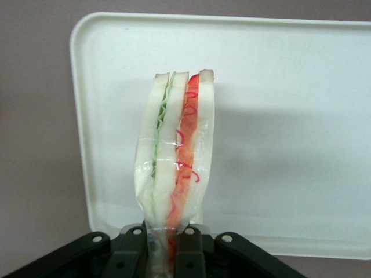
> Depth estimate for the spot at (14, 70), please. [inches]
9 in.
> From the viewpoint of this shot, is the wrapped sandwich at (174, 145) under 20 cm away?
Yes.
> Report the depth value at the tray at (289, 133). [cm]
24 cm.
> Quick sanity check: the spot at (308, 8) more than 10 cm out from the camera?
Yes.
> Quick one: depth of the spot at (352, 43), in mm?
215 mm.
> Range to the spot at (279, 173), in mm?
258 mm.
